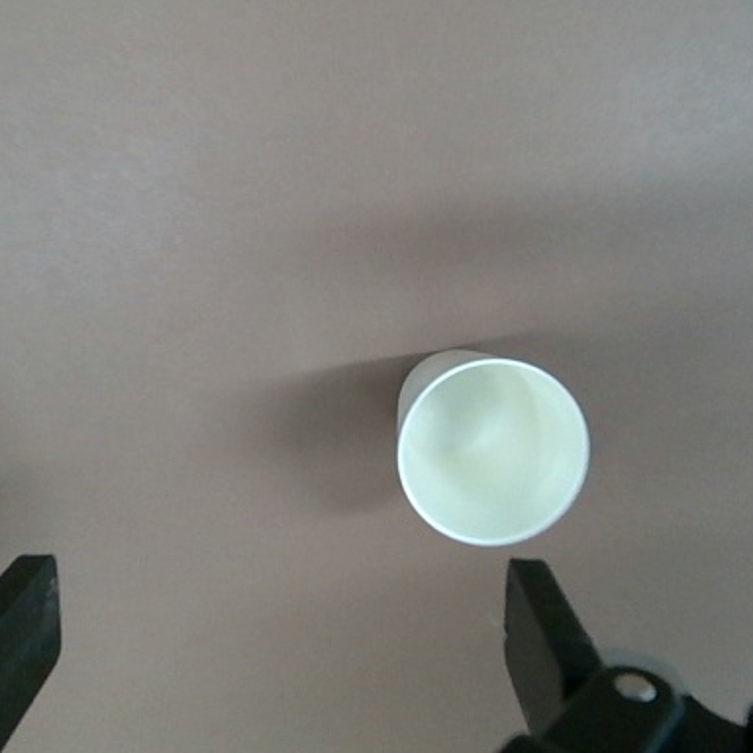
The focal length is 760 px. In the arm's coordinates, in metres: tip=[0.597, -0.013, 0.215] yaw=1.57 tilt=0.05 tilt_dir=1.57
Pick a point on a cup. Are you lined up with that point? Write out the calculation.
Cup: pixel (491, 430)
Going straight down, the gripper lands at: (286, 399)
Error right in the picture ≈ 0.101 m
Error up in the picture ≈ -0.017 m
Picture right, in the arm's axes = (cos(yaw), sin(yaw)) = (cos(1.57), sin(1.57)) = (0.001, 1.000)
Picture up, in the arm's axes = (-sin(yaw), cos(yaw)) = (-1.000, 0.001)
Move = error right * picture right + error up * picture up = 0.101 * (0.001, 1.000) + (-0.017) * (-1.000, 0.001) = (0.017, 0.101) m
Target = tip + move = (0.597, -0.013) + (0.017, 0.101) = (0.614, 0.088) m
Distance to move = sqrt(0.017^2 + 0.101^2) = 0.102 m
Lined up (within 0.02 m)? 0.102 >= 0.02, so no
